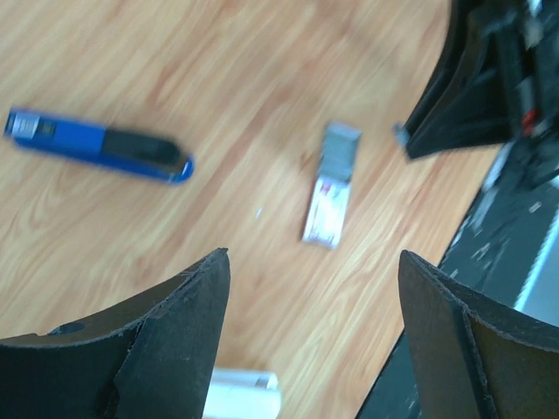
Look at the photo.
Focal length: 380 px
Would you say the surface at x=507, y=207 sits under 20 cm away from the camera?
No.
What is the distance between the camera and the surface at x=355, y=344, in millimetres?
409 mm.
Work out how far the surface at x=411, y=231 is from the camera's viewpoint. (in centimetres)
43.3 cm.
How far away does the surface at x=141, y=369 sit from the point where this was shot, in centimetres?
7.5 cm.
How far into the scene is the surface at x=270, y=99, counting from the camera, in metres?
0.413 m.
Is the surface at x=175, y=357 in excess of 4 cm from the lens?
Yes.
